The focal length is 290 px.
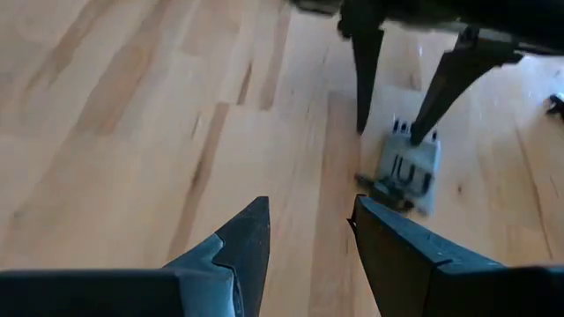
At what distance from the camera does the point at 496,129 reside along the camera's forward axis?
255mm

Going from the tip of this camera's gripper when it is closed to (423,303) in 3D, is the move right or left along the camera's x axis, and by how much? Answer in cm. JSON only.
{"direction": "right", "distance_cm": 1.9}

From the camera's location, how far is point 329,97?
242 mm

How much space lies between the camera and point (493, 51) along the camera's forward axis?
0.168m

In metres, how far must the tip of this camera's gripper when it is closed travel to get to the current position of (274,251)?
0.084

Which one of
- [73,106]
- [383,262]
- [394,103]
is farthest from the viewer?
[394,103]

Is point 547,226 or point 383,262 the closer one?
point 383,262

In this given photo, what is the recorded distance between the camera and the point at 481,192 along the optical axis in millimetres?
223

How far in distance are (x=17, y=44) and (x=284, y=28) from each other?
0.705 feet

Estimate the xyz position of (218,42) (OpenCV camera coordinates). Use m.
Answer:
(-0.061, -0.103, 0.250)

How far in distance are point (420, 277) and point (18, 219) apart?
0.215m

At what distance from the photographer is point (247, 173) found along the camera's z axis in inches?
7.90

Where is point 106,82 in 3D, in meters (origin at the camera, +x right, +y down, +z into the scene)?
(-0.138, -0.059, 0.216)

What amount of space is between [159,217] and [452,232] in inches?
7.95

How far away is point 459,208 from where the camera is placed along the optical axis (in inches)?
8.41

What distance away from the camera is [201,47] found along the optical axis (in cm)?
24.5

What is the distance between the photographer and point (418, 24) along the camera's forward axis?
0.183 m

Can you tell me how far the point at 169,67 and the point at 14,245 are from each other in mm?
154

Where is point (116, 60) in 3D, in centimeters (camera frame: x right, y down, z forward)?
(-13.6, -7.9, 22.6)

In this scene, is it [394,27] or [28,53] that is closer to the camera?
[28,53]

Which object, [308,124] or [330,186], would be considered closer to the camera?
[330,186]

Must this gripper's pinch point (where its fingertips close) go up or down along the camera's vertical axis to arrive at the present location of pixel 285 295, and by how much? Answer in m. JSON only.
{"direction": "down", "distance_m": 0.063}

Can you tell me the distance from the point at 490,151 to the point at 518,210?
0.052 metres

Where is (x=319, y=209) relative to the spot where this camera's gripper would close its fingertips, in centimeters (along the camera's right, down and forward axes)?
(1.2, 1.6, 8.8)

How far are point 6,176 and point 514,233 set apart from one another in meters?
0.349

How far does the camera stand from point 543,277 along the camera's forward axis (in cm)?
3.5

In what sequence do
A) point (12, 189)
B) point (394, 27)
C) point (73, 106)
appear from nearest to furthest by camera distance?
point (12, 189) < point (73, 106) < point (394, 27)
